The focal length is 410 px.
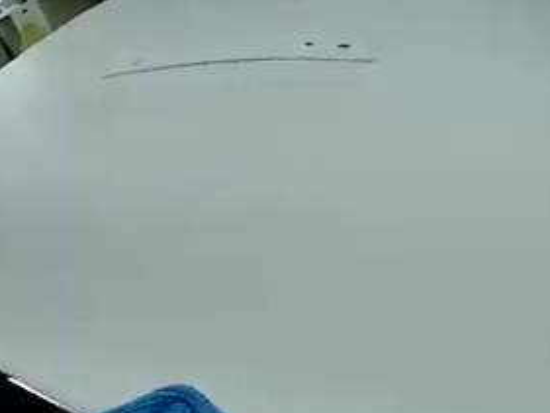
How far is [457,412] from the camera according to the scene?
0.13m

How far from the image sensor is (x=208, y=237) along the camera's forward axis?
0.700ft

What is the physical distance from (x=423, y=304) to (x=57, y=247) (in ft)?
0.68

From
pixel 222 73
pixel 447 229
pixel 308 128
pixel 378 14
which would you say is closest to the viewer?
pixel 447 229

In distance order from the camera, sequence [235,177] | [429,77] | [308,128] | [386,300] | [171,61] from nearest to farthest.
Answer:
[386,300] < [235,177] < [308,128] < [429,77] < [171,61]

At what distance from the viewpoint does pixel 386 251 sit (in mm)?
192

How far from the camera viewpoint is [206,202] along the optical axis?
235 millimetres

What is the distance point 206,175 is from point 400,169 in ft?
0.39

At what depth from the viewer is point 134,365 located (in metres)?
0.16

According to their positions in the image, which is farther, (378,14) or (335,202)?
(378,14)

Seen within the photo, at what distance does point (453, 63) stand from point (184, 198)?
0.29 meters

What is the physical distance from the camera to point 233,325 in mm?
170

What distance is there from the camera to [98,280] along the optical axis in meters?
0.20

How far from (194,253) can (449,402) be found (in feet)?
0.46

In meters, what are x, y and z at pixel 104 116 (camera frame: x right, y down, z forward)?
(-0.152, -0.091, 0.358)

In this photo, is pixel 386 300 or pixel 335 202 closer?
pixel 386 300

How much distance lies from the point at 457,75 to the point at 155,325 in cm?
32.3

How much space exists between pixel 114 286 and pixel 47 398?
69 mm

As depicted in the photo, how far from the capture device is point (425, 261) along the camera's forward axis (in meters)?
0.18

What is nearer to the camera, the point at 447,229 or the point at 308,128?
the point at 447,229

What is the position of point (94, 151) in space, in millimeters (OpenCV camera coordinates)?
(-141, -50, 309)

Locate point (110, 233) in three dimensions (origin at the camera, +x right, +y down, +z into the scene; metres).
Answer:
(-0.096, 0.014, 0.229)

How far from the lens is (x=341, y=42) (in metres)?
0.40
